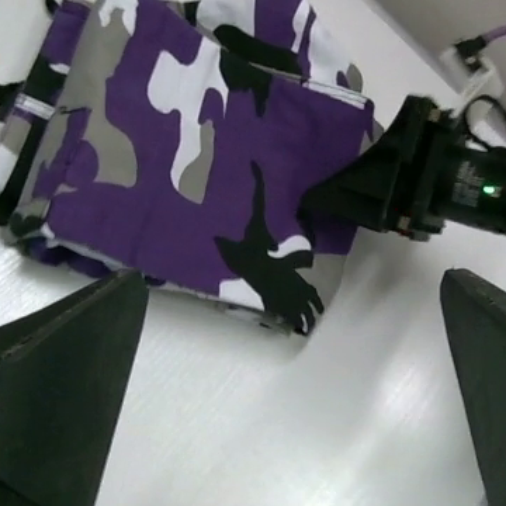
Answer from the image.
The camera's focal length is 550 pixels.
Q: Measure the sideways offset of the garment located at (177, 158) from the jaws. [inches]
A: Around 3.5 inches left.
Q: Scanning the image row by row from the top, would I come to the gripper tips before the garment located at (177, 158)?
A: No.
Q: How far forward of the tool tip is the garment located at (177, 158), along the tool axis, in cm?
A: 19.9 centimetres ahead.
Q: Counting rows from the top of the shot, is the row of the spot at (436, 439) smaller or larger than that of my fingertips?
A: The row number is larger for the spot at (436, 439).
